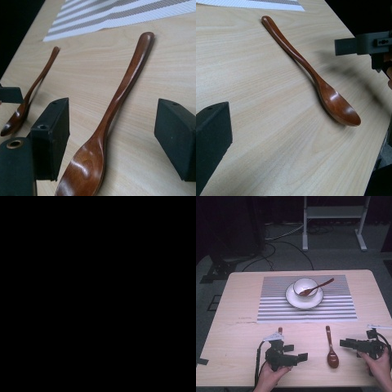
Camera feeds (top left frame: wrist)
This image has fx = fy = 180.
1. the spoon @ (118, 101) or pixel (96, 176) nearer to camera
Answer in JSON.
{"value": "pixel (96, 176)"}
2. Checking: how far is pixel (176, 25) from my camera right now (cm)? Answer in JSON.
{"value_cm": 16.4}
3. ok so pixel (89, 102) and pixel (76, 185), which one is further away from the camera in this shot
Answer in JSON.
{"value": "pixel (89, 102)"}
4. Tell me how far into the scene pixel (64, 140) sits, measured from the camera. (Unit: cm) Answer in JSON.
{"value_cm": 8.8}
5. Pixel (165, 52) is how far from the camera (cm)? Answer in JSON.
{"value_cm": 16.0}
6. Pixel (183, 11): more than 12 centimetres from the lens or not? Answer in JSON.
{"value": true}
